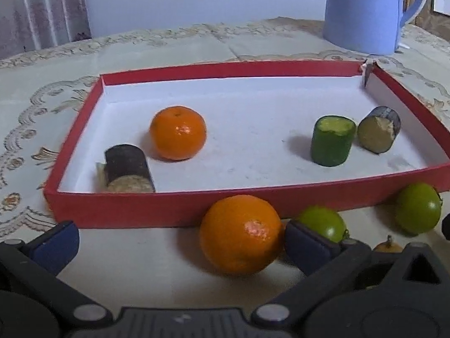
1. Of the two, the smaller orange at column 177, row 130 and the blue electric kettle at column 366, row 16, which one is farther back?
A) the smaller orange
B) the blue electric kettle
B)
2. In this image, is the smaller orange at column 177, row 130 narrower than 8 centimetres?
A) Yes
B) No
A)
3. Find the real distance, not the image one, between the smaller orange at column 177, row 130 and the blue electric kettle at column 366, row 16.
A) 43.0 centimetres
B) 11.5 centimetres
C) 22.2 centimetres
A)
